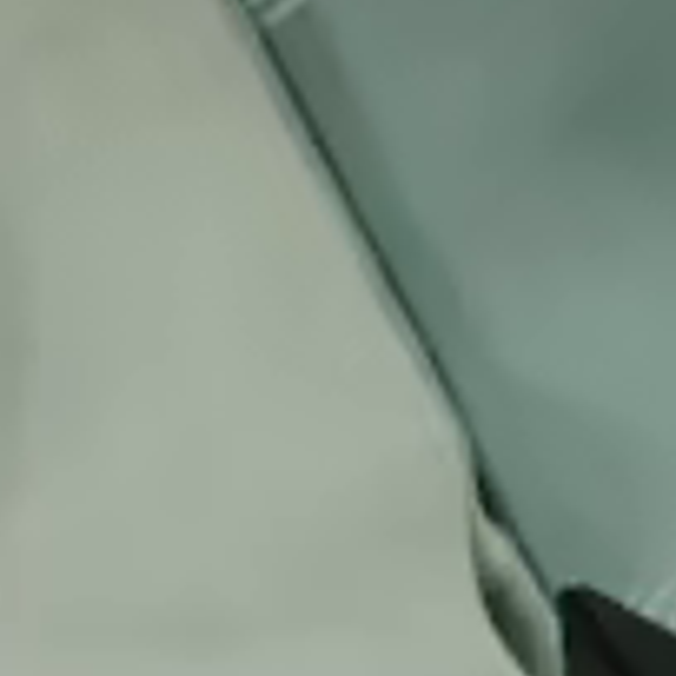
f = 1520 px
- point x=632, y=215 range from camera: 21.5 centimeters.
- point x=248, y=235 camera distance: 25.3 centimeters.
- farther from viewpoint point x=62, y=208 vs point x=619, y=96: Point x=62, y=208.
